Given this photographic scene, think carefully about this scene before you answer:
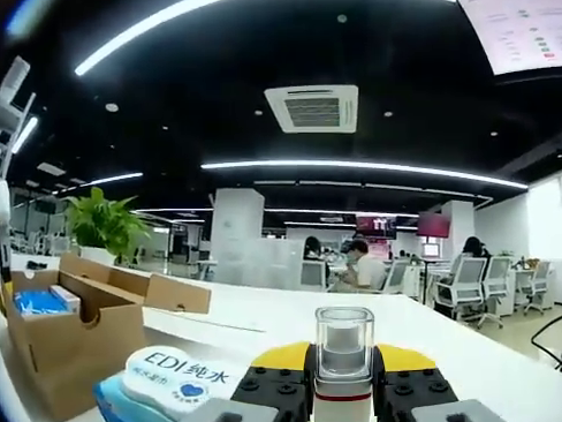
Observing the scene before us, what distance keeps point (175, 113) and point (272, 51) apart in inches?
63.86

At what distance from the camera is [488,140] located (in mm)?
2304

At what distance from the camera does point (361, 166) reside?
12.144 feet

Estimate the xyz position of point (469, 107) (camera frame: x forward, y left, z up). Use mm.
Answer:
(1950, -2010, 1263)

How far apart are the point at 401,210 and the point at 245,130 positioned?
318.5 centimetres

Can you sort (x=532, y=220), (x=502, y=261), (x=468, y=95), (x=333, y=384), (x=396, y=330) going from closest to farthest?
(x=333, y=384), (x=396, y=330), (x=468, y=95), (x=502, y=261), (x=532, y=220)

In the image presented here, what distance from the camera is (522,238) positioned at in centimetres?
284.3

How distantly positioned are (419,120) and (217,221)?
392.7cm

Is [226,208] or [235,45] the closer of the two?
[235,45]

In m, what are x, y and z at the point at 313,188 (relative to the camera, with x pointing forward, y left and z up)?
(4.552, -0.612, 0.425)

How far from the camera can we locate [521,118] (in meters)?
1.675

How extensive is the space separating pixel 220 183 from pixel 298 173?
1.700 m

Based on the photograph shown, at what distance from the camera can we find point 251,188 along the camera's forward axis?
16.013ft

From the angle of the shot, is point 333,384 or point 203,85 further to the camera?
point 203,85

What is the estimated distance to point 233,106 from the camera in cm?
274.2

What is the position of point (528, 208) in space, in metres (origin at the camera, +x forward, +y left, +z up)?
(2.800, -4.567, 0.221)

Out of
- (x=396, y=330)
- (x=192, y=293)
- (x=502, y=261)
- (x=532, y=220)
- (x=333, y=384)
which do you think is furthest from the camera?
(x=532, y=220)

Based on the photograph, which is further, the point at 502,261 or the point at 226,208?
the point at 226,208

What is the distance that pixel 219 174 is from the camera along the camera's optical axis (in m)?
4.618

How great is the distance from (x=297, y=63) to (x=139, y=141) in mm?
2897

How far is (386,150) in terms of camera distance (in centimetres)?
323.6

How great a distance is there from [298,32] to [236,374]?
88.20 inches

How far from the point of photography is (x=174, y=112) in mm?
2826
